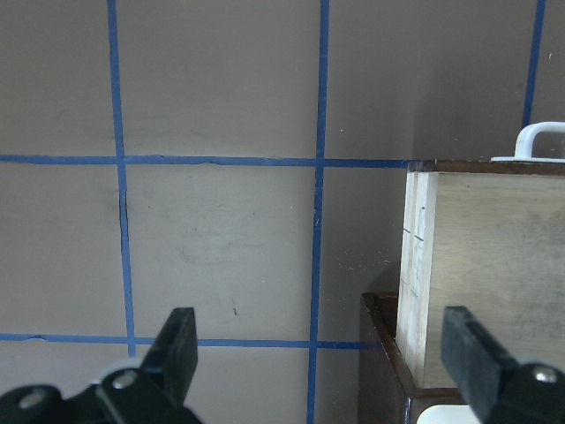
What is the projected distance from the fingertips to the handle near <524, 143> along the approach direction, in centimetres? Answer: about 28.6 centimetres
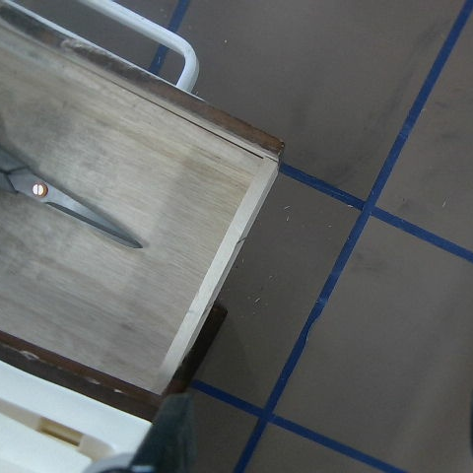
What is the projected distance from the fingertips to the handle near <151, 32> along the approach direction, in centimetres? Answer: about 14.9 centimetres
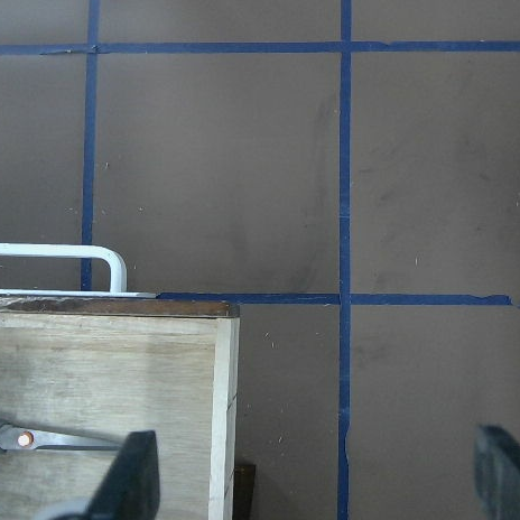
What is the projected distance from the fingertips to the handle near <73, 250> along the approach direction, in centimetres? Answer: about 18.4 centimetres
